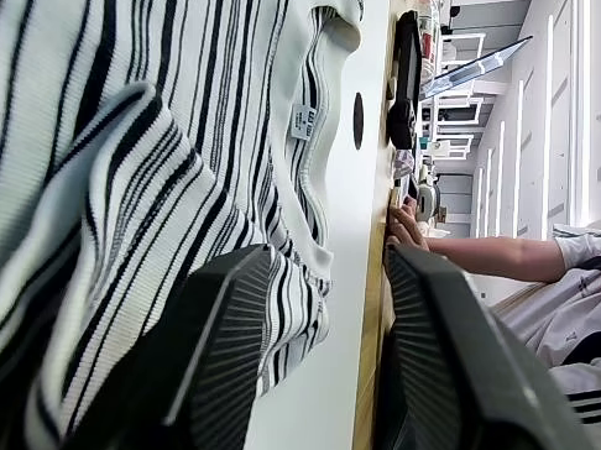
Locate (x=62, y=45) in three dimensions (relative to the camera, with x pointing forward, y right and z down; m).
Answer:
(0.086, -0.051, -0.038)

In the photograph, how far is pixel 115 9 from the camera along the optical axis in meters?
0.096

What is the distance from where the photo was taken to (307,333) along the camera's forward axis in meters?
0.204

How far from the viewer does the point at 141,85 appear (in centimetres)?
10.0

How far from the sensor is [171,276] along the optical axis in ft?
0.353

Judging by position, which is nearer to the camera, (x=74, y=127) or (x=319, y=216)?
(x=74, y=127)

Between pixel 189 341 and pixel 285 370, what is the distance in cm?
14.7

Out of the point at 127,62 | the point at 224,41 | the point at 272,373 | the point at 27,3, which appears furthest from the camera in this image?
the point at 272,373

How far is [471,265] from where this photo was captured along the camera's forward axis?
894 millimetres

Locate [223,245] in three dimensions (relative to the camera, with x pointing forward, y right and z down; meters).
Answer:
(0.127, -0.025, 0.007)

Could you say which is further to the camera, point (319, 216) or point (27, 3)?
point (319, 216)

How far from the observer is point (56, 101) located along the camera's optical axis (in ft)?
0.281

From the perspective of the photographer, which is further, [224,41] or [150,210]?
[224,41]

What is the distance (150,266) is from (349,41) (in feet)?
0.622

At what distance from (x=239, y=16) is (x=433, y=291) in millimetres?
122

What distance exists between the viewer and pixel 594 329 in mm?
693

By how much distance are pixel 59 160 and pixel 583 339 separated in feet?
2.910

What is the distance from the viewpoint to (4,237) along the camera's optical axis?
77mm

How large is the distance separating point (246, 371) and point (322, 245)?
131 mm

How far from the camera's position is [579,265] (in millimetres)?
821

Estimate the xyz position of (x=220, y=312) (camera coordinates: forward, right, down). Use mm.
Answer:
(70, -14, 16)

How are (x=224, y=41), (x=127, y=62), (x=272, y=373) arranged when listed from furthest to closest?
(x=272, y=373)
(x=224, y=41)
(x=127, y=62)
